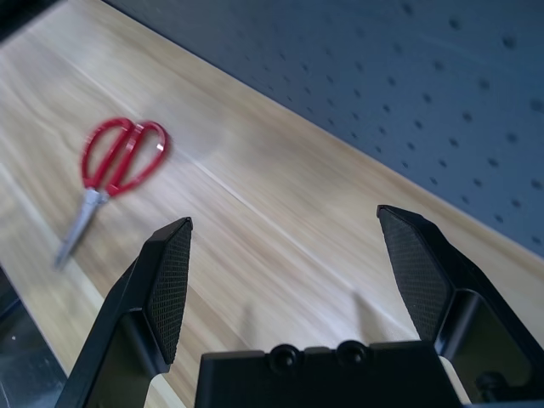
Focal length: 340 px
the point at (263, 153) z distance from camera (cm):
29.3
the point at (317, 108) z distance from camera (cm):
27.4
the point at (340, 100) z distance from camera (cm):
24.4
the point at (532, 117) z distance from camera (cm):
15.1
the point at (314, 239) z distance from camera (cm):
25.0
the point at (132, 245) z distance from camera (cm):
27.4
